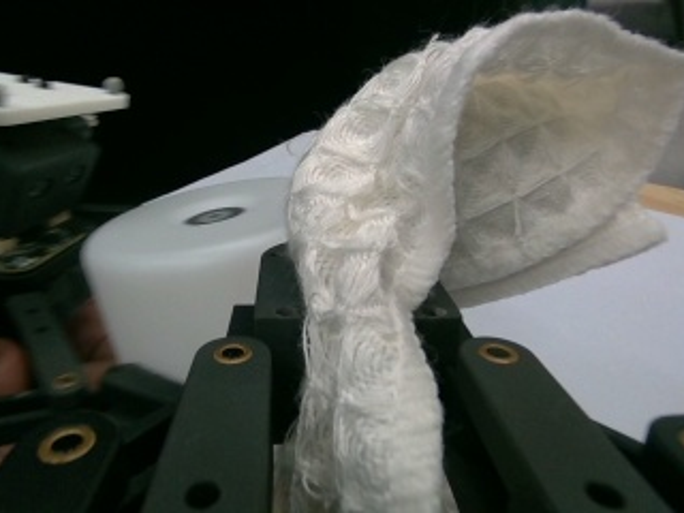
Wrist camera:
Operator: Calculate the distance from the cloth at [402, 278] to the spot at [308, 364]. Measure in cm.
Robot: 2.2 cm
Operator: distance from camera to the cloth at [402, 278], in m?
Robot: 0.081 m
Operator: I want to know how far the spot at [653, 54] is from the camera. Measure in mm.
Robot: 98 mm
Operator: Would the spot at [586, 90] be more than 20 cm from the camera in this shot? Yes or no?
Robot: no
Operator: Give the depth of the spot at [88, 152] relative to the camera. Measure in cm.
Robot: 16.2 cm
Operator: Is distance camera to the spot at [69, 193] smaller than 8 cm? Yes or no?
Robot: no
